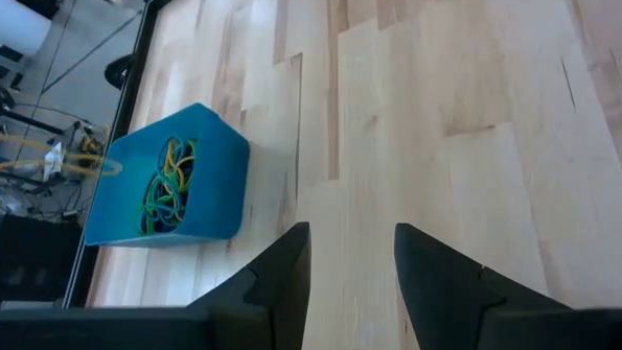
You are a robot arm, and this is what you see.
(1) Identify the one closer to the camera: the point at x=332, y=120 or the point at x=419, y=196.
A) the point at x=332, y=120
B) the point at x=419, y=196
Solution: B)
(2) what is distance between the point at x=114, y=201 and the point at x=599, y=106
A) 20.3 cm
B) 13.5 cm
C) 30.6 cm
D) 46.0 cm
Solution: D)
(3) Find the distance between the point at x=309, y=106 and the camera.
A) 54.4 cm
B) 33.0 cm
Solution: B)
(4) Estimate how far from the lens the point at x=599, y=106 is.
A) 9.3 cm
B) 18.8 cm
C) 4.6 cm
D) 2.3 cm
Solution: B)
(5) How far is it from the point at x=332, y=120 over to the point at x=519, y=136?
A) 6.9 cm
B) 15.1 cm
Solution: B)
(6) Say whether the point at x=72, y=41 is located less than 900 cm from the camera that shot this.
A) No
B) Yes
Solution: B)
